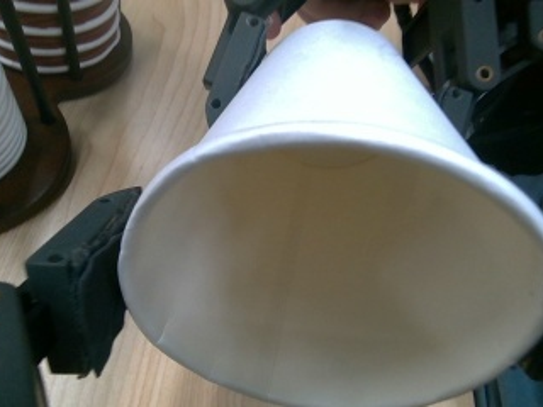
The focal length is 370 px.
Let me know the depth of the spot at pixel (x=38, y=82). Give it in cm. Return JSON.

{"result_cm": 18.5}

How far is the spot at pixel (x=133, y=51) to the spot at pixel (x=197, y=122) in cm? Return JSON.

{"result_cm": 7.8}

The spot at pixel (x=192, y=29) closer than 20 cm to the lens? Return JSON.

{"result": false}

depth of the spot at pixel (x=133, y=51)
Give it in cm. Return JSON.

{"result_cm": 26.9}

For this image, determine the depth of the spot at pixel (x=450, y=48). Give it in cm. Return JSON.

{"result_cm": 9.6}

Any idea how far the spot at pixel (x=184, y=379) is from the spot at pixel (x=192, y=29) in cm? Return JSON.

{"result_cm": 26.0}

What is the depth value of the spot at pixel (x=197, y=122) in cm? Return JSON.

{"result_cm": 25.5}

Give me the range from the camera to the spot at pixel (x=65, y=92). Give it in cm. Return JSON.

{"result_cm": 22.6}

